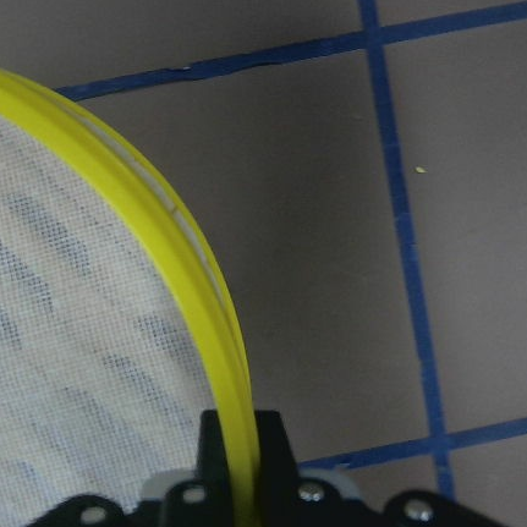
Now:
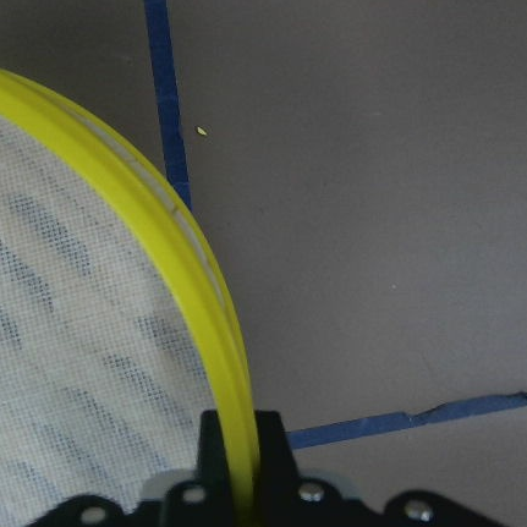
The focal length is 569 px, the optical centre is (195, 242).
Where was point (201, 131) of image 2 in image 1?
[419, 169]
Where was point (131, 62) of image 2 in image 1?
[361, 120]
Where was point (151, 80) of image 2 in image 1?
[377, 132]
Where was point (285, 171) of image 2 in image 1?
[491, 197]
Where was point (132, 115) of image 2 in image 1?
[363, 161]
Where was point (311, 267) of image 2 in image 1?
[518, 276]
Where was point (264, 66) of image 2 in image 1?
[469, 113]
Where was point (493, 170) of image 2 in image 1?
out of view
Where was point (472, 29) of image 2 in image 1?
out of view
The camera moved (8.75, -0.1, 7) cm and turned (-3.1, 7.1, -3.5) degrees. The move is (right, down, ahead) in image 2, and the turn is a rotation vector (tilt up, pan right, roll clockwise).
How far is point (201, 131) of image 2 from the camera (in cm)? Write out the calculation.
Same point in image 1: (419, 169)
Lens distortion: small
With the camera's turn undone = (419, 169) rotated by (3.1, -7.1, 3.5) degrees = (347, 152)
Shift in x = 347 - 201 = 146 px
Pixels from centre = 347 - 195 = 152 px
Depth = (focal length * move right - pixels from centre * move ahead) / shift = (569 * 8.75 - 152 * 7) / 146 = (4978.75 - 1064) / 146 = 3914.75 / 146 = 26.8 cm
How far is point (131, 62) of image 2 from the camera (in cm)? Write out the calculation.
Same point in image 1: (361, 120)
Lens distortion: small
With the camera's turn undone = (361, 120) rotated by (3.1, -7.1, 3.5) degrees = (296, 99)
Shift in x = 296 - 131 = 165 px
Pixels from centre = 296 - 195 = 101 px
Depth = (focal length * move right - pixels from centre * move ahead) / shift = (569 * 8.75 - 101 * 7) / 165 = (4978.75 - 707) / 165 = 4271.75 / 165 = 25.9 cm
